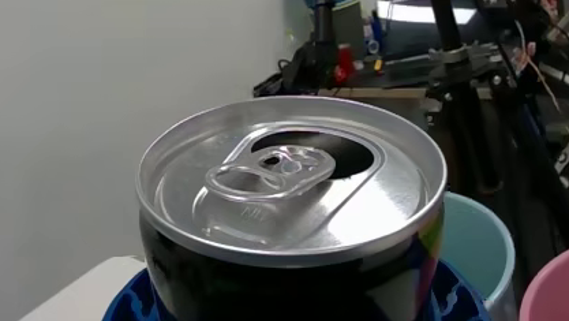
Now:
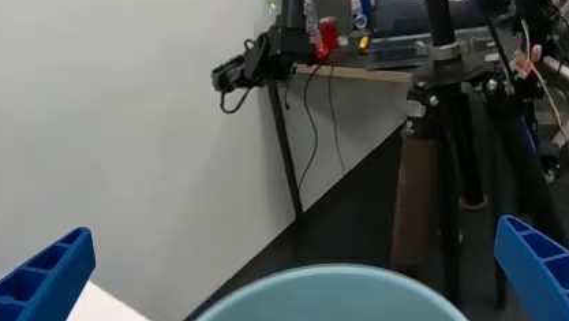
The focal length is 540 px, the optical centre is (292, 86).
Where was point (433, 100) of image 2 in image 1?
[447, 96]
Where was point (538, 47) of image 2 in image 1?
[532, 44]
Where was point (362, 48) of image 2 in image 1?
[377, 70]
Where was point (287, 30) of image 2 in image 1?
[320, 44]
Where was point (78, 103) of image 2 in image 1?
[123, 133]
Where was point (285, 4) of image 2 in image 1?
[317, 22]
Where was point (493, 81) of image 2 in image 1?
[497, 77]
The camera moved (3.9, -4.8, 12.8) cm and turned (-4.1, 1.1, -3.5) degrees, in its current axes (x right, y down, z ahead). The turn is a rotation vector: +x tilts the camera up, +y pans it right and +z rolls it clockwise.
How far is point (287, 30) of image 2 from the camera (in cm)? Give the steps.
Same point in image 1: (320, 44)
Lens distortion: small
With the camera's turn undone = (320, 44) rotated by (4.1, -1.1, 3.5) degrees = (314, 6)
Shift in x = 314 − 287 = 27 px
Pixels from centre = 314 − 292 = 22 px
Depth = (focal length × move right − pixels from centre × move ahead) / shift = (540 × 3.9 − 22 × 12.8) / 27 = (2106 − 281.6) / 27 = 1824.4 / 27 = 67.6 cm
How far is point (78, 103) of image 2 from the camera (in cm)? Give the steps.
Same point in image 1: (123, 133)
Lens distortion: small
With the camera's turn undone = (123, 133) rotated by (4.1, -1.1, 3.5) degrees = (111, 84)
Shift in x = 111 − 78 = 33 px
Pixels from centre = 111 − 292 = -181 px
Depth = (focal length × move right − pixels from centre × move ahead) / shift = (540 × 3.9 − (-181) × 12.8) / 33 = (2106 − (-2316.8)) / 33 = 4422.8 / 33 = 134.0 cm
